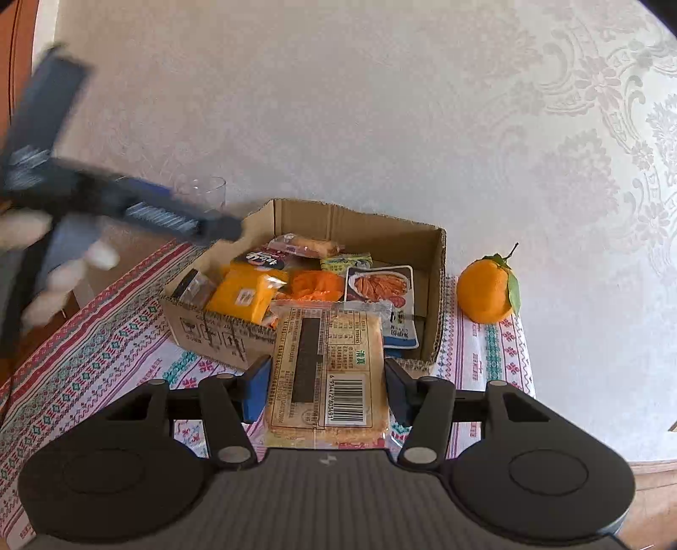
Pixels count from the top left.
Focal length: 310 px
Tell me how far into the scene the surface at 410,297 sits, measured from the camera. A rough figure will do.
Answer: around 330 millimeters
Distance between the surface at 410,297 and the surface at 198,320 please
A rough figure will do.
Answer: around 215 millimeters
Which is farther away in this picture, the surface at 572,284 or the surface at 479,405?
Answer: the surface at 572,284
